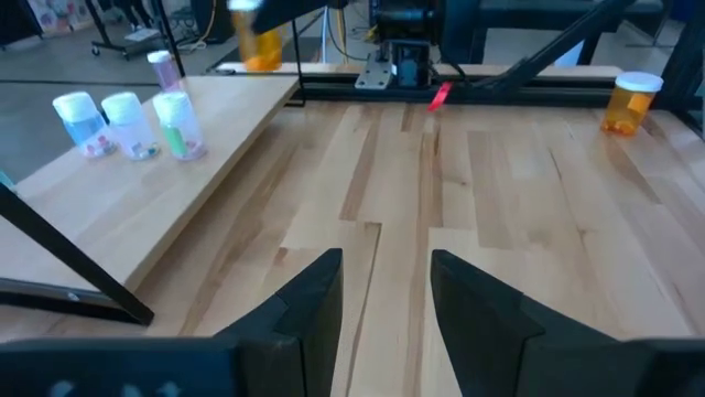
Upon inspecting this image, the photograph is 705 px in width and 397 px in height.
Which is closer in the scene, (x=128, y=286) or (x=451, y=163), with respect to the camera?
(x=128, y=286)

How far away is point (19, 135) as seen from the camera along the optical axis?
2412mm

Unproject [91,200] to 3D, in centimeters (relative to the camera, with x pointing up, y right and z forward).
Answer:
(0.1, -23.8, 31.9)

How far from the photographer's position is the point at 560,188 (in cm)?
36.4

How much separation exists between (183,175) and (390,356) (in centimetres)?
25.2

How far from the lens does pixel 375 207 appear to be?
1.170ft

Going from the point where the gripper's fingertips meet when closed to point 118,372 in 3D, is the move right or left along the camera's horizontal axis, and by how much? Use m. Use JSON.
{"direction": "left", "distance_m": 0.034}

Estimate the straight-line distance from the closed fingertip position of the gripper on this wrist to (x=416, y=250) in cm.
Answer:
20.4

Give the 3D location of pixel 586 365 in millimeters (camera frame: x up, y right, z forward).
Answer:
(-20, 29, 44)

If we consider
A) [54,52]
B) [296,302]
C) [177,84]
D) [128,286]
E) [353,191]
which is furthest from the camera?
[54,52]

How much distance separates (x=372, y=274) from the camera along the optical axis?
0.291m

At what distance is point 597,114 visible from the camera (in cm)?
48.6

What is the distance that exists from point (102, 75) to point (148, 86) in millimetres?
690

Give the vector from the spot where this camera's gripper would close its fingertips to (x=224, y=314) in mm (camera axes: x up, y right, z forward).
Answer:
(-66, -109, 158)

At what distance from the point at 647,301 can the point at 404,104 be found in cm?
38.7

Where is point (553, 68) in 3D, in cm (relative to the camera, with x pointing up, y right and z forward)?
(22.1, 32.9, 58.8)

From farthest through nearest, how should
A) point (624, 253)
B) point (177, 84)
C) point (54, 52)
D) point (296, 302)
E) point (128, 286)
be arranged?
point (54, 52) > point (177, 84) > point (624, 253) > point (128, 286) > point (296, 302)

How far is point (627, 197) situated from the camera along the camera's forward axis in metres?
0.347

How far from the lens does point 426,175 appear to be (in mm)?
395

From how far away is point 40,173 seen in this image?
0.360 m

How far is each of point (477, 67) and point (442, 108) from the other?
0.189 m

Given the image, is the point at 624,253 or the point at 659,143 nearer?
the point at 624,253

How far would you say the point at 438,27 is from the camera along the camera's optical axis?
491 millimetres

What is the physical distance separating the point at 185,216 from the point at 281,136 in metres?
0.216

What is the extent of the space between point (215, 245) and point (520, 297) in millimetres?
301

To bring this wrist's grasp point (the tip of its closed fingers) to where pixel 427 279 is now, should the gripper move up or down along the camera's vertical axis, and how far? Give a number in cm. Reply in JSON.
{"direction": "down", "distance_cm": 4.3}

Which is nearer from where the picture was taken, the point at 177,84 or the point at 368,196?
the point at 368,196
